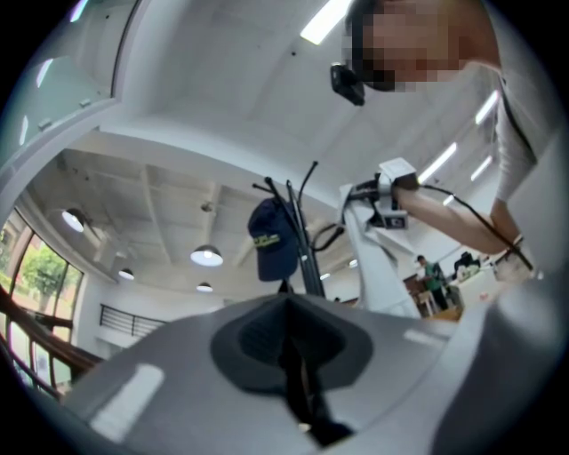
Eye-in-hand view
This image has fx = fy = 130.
[INFO] the cap at (271, 231) span across (millimetres): 118
[INFO] the cap at (271, 231) span (millimetres): 225
